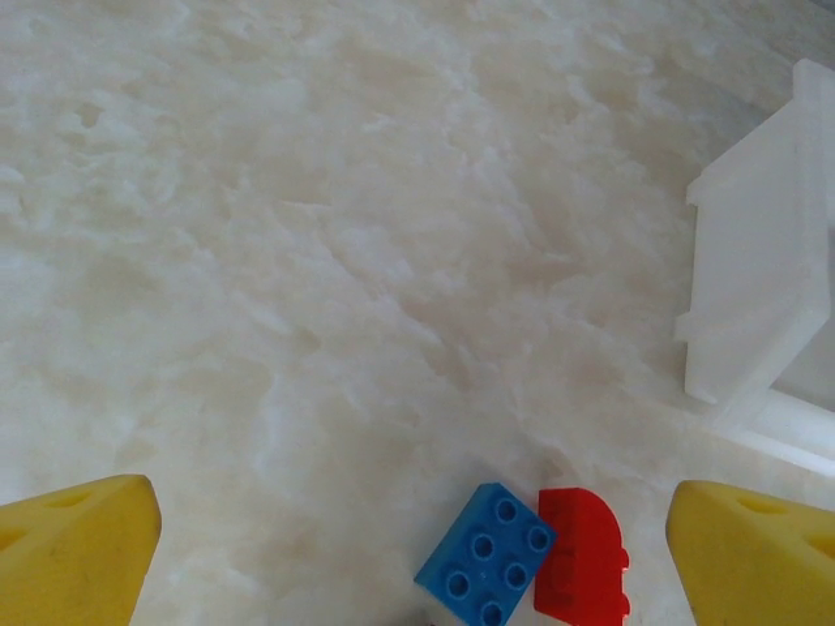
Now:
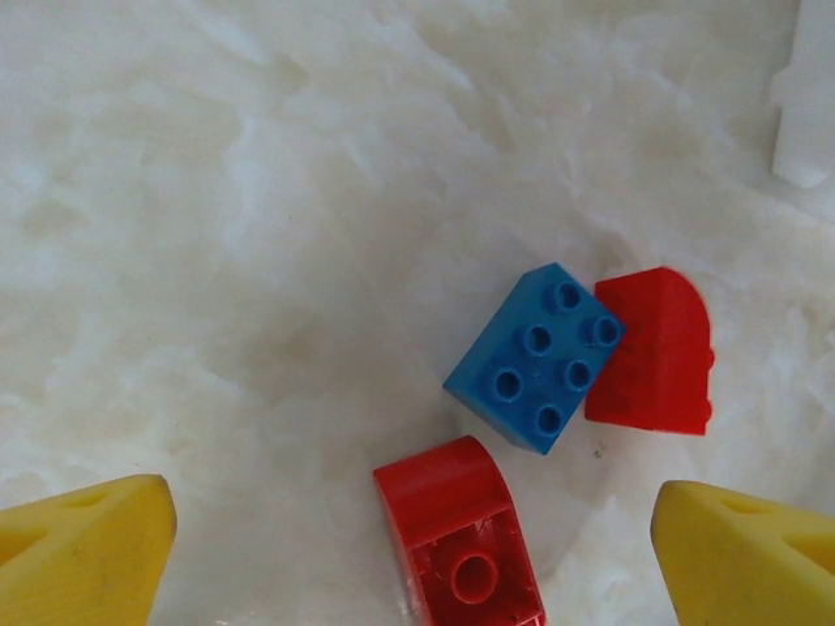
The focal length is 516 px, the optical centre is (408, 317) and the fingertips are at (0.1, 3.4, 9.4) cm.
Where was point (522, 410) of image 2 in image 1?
[470, 606]
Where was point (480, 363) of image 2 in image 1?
[440, 564]
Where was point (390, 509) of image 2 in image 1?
out of view
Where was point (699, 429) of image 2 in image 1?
[617, 623]
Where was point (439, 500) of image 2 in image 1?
out of view
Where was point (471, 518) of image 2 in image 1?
out of view
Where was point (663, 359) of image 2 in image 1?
[582, 564]
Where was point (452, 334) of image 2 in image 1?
[422, 536]
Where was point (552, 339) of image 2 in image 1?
[494, 547]
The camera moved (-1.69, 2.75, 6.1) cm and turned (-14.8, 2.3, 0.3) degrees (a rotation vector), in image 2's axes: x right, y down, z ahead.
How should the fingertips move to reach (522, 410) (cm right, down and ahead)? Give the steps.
In image 1: (470, 606)
Lens distortion: small
Corrected for the turn = (470, 606) rotated by (14.8, -2.3, -0.3) degrees = (445, 449)
Parallax in x = 445 - 522 = -77 px
Pixels from centre = 445 - 408 = 37 px
Depth = (focal length * move right - pixels from centre * move ahead) / parallax = (516 * (-1.69) - 37 * 6.1) / (-77) = (-872.04 - 225.7) / (-77) = -1097.74 / (-77) = 14.3 cm
Right of the camera = (x - centre x) * depth / focal length = (522 - 408) * 14.3 / 516 = 3.2 cm
Down from the camera = (y - centre y) * depth / focal length = (410 - 317) * 14.3 / 516 = 2.6 cm
From the fingertips = (right, down, depth) - fingertips = (3.2, 2.6, 14.3) - (0.1, 3.4, 9.4) = (3.1, -0.8, 4.9) cm
Between the fingers? no
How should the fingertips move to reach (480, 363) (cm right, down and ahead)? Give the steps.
In image 1: (440, 564)
Lens distortion: small
Corrected for the turn = (440, 564) rotated by (14.8, -2.3, -0.3) degrees = (418, 415)
Parallax in x = 418 - 480 = -62 px
Pixels from centre = 418 - 408 = 10 px
Depth = (focal length * move right - pixels from centre * move ahead) / parallax = (516 * (-1.69) - 10 * 6.1) / (-62) = (-872.04 - 61) / (-62) = -933.04 / (-62) = 15.0 cm
Right of the camera = (x - centre x) * depth / focal length = (480 - 408) * 15.0 / 516 = 2.1 cm
Down from the camera = (y - centre y) * depth / focal length = (363 - 317) * 15.0 / 516 = 1.3 cm
From the fingertips = (right, down, depth) - fingertips = (2.1, 1.3, 15.0) - (0.1, 3.4, 9.4) = (2.0, -2.1, 5.6) cm
Between the fingers? no
